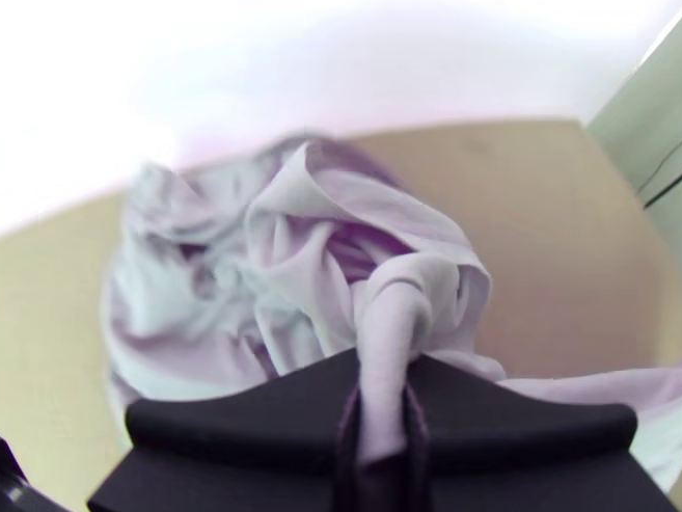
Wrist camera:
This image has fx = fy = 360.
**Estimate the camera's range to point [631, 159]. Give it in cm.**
115.1 centimeters

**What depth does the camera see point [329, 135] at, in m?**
0.348 meters

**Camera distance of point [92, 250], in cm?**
24.1 centimeters

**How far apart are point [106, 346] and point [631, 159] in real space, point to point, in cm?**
178.2 centimeters

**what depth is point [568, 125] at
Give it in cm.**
48.3 centimeters

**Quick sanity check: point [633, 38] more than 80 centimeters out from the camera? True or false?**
False

